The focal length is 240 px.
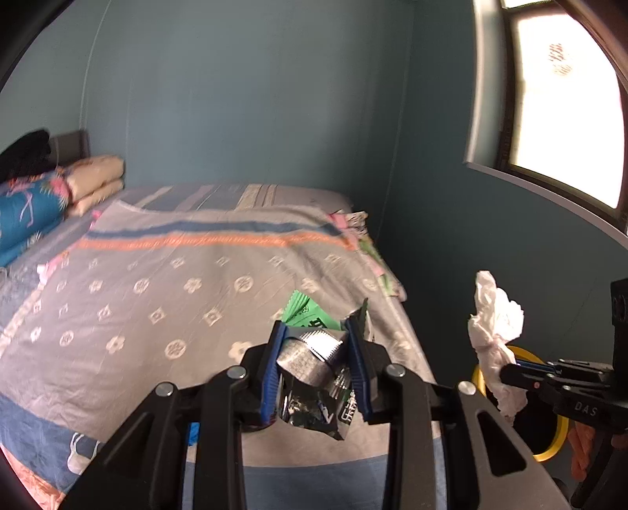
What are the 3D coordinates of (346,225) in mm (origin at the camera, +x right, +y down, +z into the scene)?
(126, -162, 926)

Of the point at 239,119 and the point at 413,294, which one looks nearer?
the point at 413,294

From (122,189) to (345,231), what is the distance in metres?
1.80

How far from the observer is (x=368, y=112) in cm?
134.4

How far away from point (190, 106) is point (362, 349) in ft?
6.02

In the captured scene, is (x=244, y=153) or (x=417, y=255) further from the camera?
(x=244, y=153)

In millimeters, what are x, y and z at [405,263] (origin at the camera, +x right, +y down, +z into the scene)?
(527, -23, 1328)

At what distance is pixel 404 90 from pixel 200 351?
1813mm

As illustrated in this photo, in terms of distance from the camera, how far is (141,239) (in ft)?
2.21

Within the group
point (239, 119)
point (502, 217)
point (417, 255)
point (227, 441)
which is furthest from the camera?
point (239, 119)

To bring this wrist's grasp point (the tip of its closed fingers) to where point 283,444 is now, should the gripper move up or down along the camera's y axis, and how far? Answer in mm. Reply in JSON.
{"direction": "down", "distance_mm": 215}

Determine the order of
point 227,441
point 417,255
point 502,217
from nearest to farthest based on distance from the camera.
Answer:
point 227,441 → point 502,217 → point 417,255

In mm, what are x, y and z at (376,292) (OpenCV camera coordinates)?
(153, 63, 579)

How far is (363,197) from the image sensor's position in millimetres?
1655

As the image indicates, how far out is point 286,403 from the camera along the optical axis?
4.12 inches

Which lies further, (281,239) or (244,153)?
(244,153)

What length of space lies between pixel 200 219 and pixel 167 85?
1.34 meters

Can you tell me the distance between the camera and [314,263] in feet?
2.15

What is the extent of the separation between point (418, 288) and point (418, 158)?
28.54 inches

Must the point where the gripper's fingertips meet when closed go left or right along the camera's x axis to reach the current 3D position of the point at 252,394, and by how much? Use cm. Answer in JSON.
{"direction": "left", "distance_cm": 2.1}

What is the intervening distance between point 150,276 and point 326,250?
503 millimetres

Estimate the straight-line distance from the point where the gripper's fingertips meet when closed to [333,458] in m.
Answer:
0.26

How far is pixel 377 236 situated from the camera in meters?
1.80

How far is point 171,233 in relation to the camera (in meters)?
0.71

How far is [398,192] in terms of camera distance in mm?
1472

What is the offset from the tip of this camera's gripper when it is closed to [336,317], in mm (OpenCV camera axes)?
(49, 74, 380)

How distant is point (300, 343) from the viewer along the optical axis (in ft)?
0.35
